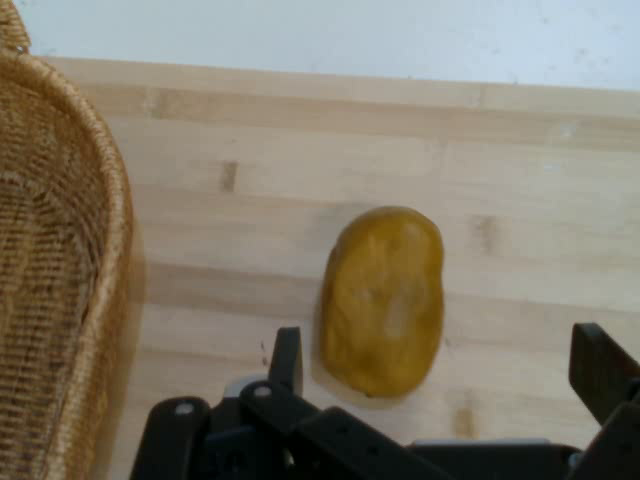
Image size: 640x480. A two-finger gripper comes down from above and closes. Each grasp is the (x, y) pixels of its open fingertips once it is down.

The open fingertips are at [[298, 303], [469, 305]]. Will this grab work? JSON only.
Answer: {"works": true}

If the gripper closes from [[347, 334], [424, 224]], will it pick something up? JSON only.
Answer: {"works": false, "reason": "finger_hits_object"}

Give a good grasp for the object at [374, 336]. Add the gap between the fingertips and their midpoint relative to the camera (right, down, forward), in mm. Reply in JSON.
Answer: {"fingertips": [[303, 300], [463, 311]], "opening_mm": 79, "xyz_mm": [31, 33, 302]}

